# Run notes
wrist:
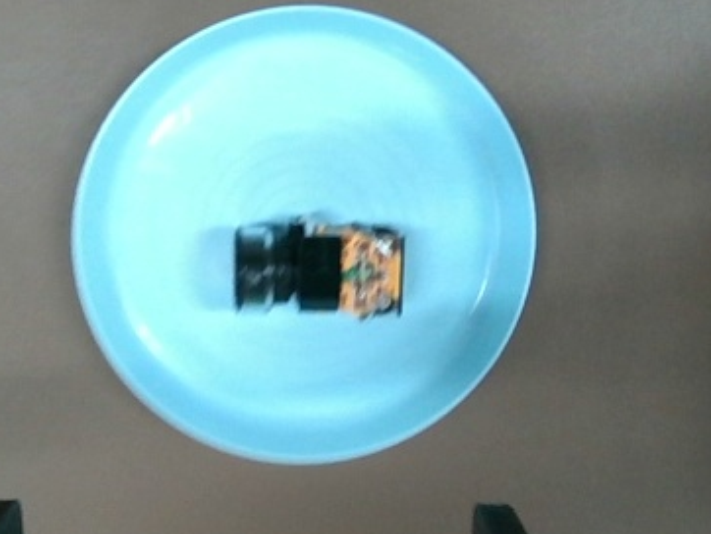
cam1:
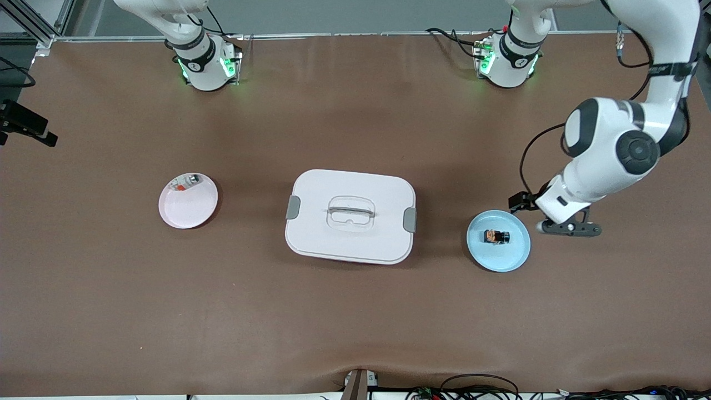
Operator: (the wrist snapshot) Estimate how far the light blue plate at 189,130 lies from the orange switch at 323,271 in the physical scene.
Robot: 0.081 meters
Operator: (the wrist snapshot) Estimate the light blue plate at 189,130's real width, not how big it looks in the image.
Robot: 0.188 meters
